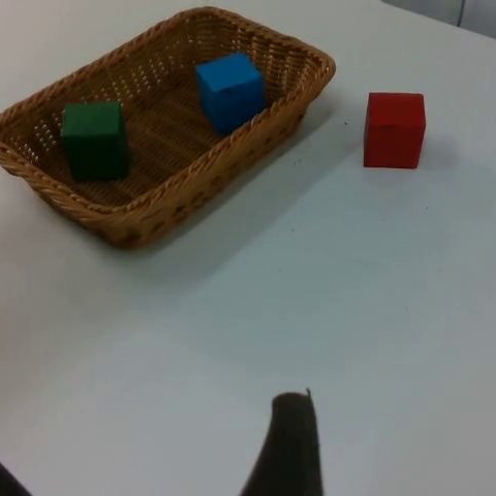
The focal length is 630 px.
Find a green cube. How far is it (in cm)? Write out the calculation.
Location: (95, 144)
Edge pixels: (92, 102), (97, 180)
Apparent size = √((97 - 92)² + (180 - 102)²) = 78 px
Physical size ≈ 6.8 cm
Distance from the camera = focal length × physical size / apparent size = 630 × 6.8 / 78 = 54.9 cm
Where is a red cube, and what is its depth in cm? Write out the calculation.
Location: (396, 114)
Edge pixels: (393, 168), (396, 93)
Apparent size = √((396 - 393)² + (168 - 93)²) = 75 px
Physical size ≈ 6.7 cm
Distance from the camera = focal length × physical size / apparent size = 630 × 6.7 / 75 = 56.3 cm
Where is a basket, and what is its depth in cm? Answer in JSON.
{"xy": [176, 49], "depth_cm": 66.6}
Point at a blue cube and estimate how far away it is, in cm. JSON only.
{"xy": [230, 83], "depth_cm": 58.2}
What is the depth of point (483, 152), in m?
0.60
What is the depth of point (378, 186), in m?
0.57
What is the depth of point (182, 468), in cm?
40.6
